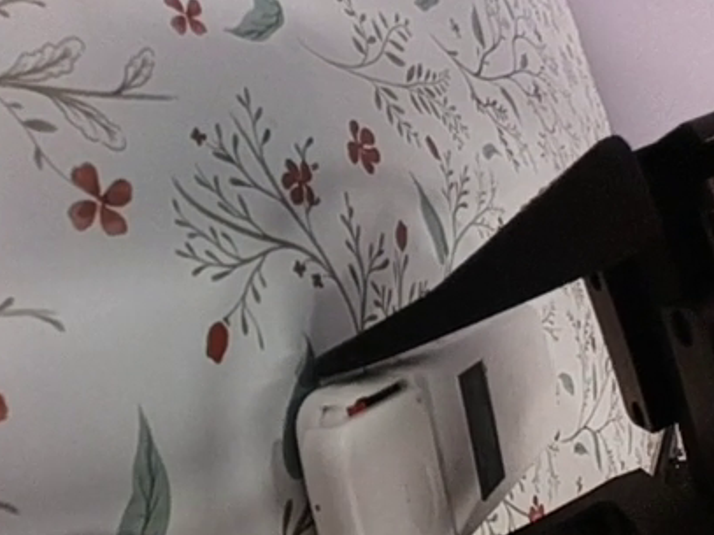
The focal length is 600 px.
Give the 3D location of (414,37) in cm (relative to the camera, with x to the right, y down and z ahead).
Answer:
(2.4, -9.2, 22.8)

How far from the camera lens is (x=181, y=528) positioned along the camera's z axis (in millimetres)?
98

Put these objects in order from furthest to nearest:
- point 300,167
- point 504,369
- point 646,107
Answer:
point 646,107 > point 504,369 > point 300,167

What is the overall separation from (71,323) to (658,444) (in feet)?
1.858

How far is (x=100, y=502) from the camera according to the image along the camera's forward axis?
0.285 feet

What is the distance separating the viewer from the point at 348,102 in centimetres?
17.6

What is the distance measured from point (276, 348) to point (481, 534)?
113 mm

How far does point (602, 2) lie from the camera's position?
25.54 inches

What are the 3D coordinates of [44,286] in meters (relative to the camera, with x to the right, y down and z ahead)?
(-0.050, 0.003, 0.088)

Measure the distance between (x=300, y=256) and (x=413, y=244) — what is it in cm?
5.6

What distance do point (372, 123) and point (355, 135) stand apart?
0.042 feet

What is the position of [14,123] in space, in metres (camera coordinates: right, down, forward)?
(-0.057, -0.025, 0.088)

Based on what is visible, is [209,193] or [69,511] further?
[209,193]

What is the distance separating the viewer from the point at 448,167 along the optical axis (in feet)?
0.733

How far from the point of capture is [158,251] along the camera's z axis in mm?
108

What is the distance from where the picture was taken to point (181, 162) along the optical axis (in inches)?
4.62

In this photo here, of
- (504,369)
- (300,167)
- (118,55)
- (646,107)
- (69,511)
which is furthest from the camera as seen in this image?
(646,107)

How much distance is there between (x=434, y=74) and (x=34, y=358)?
0.196 meters

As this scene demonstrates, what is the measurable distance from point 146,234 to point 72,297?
2.0 centimetres

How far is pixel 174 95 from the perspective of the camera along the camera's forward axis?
0.119 m

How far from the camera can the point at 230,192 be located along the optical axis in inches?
5.03

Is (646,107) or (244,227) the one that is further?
(646,107)

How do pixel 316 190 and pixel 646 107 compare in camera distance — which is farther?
pixel 646 107
